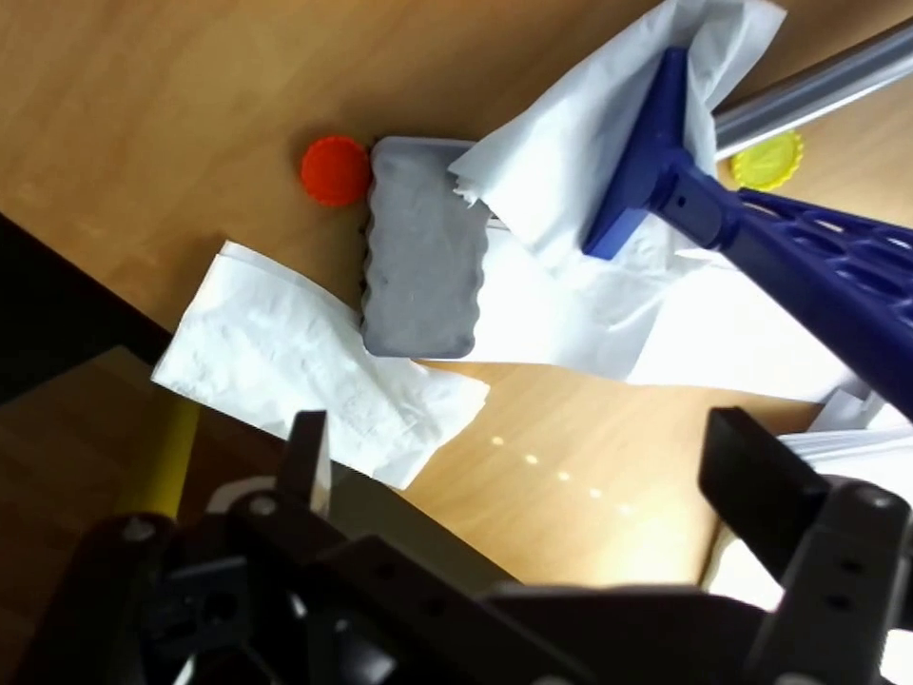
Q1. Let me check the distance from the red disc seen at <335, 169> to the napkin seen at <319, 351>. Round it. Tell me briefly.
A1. roughly 0.10 metres

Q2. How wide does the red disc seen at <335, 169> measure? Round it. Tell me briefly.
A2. 0.03 metres or so.

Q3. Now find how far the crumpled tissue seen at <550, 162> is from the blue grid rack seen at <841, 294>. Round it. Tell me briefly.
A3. The distance is about 0.14 metres.

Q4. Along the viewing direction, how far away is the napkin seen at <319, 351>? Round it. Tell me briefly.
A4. I'd estimate 0.37 metres.

